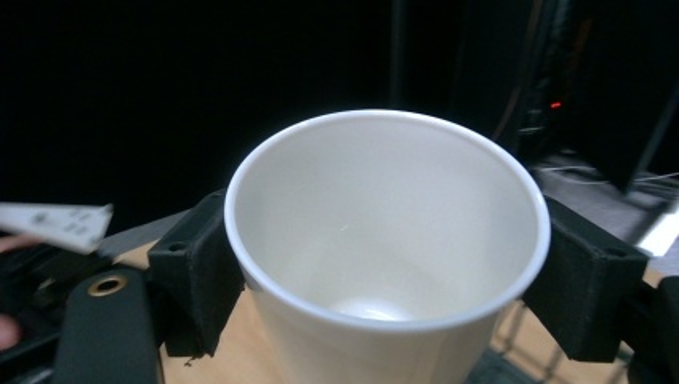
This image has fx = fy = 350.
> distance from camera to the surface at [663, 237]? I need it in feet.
4.3
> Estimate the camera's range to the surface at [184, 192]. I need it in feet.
3.8
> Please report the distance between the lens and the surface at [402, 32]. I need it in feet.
4.7
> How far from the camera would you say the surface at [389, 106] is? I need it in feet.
5.1
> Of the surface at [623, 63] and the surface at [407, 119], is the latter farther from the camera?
Nope
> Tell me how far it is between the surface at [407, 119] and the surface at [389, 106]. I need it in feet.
5.0
